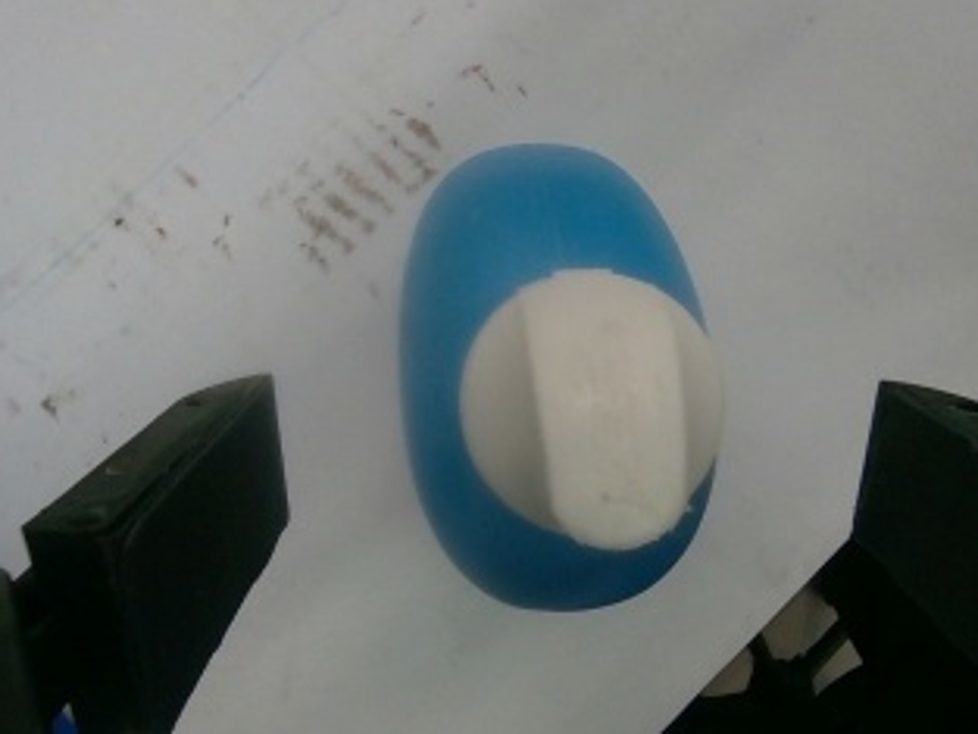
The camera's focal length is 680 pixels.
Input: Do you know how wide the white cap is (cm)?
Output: About 3.1 cm
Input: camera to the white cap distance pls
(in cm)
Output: About 7.3 cm
